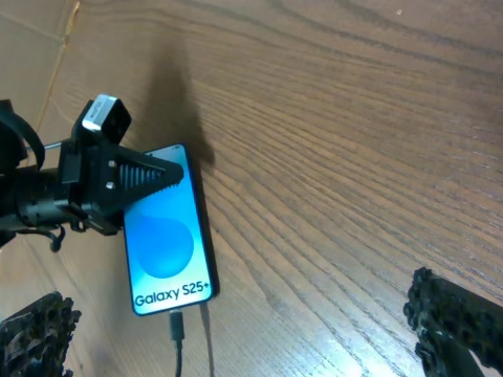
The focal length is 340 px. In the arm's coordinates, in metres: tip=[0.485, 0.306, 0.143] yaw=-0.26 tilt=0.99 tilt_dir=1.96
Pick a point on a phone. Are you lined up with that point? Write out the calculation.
Phone: pixel (172, 284)
Going straight down, the gripper lands at: (396, 302)
Error right in the image ≈ -0.182 m
Error up in the image ≈ 0.012 m
Image right, in the arm's axes = (cos(yaw), sin(yaw)) = (cos(-0.26), sin(-0.26)) = (0.966, -0.257)
Image up, in the arm's axes = (-sin(yaw), cos(yaw)) = (0.257, 0.966)
Move = error right · image right + error up · image up = -0.182 · (0.966, -0.257) + 0.012 · (0.257, 0.966) = (-0.173, 0.058) m
Target = tip + move = (0.485, 0.306) + (-0.173, 0.058) = (0.312, 0.364) m
Distance to move = √((-0.173)² + 0.058²) = 0.182 m
Lined up (within 0.02 m)? 0.182 ≥ 0.02, so no
